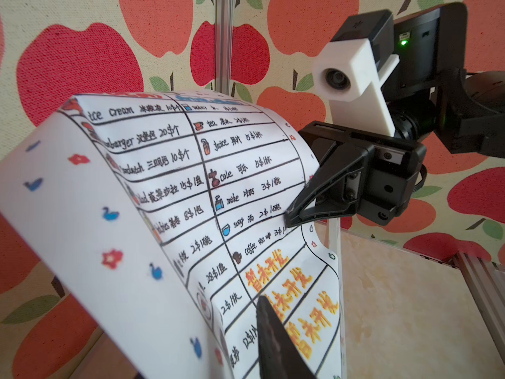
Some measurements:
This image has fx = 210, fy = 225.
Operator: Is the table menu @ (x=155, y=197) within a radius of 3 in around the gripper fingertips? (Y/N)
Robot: Y
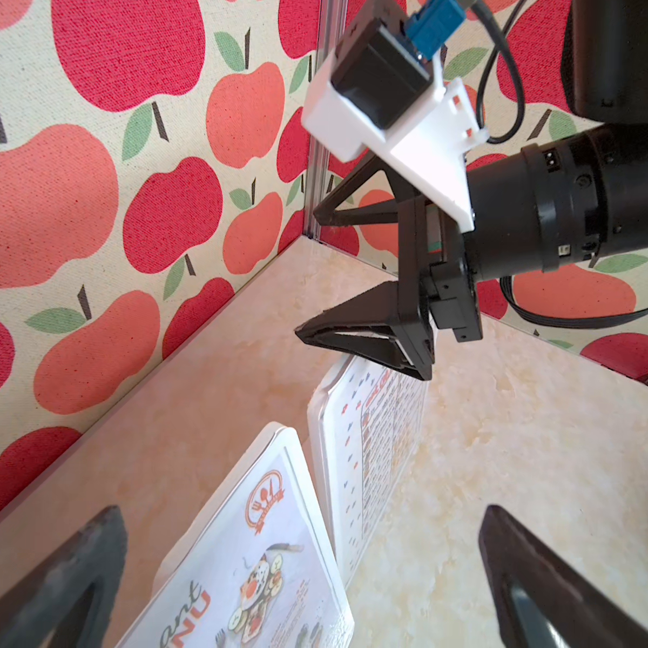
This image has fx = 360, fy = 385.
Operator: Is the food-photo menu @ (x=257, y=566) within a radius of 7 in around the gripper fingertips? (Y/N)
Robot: Y
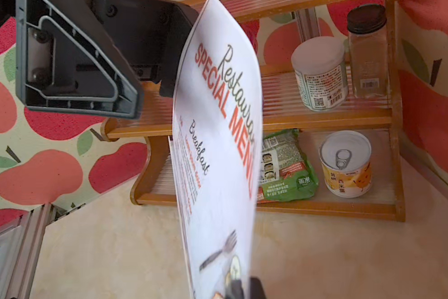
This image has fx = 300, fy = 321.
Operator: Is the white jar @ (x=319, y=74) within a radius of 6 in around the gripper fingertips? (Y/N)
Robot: N
